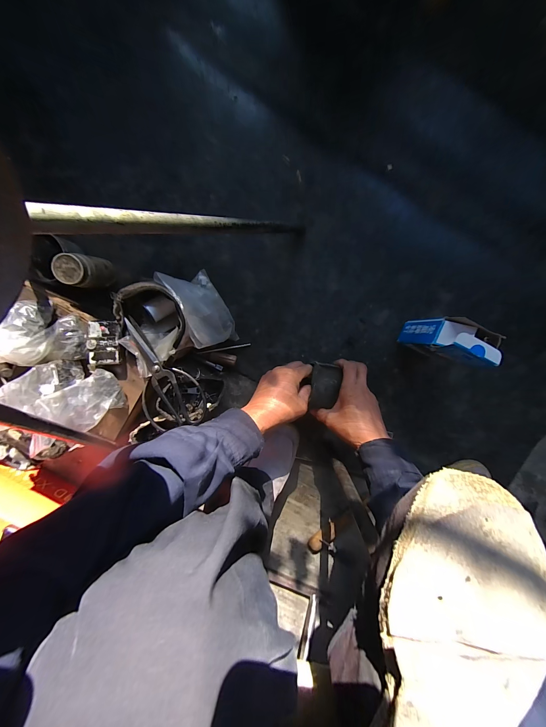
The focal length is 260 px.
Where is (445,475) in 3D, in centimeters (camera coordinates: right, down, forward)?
(10.9, 7.1, 16.7)

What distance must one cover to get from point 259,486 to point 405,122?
0.674 m

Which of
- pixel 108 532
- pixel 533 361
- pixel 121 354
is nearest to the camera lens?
pixel 108 532

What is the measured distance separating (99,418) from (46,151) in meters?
0.473

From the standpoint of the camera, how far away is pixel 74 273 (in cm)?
40.4

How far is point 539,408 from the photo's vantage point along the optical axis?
538 millimetres

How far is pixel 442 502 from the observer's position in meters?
0.160

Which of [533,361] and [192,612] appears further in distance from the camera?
[533,361]

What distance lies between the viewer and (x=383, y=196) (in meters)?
0.475

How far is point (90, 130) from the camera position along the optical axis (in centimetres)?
45.1

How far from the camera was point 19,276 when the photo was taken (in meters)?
0.137

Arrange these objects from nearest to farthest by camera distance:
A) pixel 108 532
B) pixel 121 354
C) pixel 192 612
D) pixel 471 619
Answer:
pixel 192 612, pixel 471 619, pixel 108 532, pixel 121 354

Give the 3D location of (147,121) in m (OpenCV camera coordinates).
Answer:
(-0.214, -0.412, 0.447)

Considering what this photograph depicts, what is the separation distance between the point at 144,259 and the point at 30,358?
24.2cm

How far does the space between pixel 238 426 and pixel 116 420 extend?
0.829 ft

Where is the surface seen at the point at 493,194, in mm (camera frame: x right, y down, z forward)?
(398, -305, 475)

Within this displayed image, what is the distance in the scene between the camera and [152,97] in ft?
1.454

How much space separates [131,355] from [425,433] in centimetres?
57.1

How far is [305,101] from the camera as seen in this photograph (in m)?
0.446

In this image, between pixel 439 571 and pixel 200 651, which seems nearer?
pixel 200 651

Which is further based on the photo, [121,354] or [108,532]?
[121,354]

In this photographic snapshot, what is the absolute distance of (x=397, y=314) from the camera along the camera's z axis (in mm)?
512

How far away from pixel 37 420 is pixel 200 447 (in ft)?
0.528
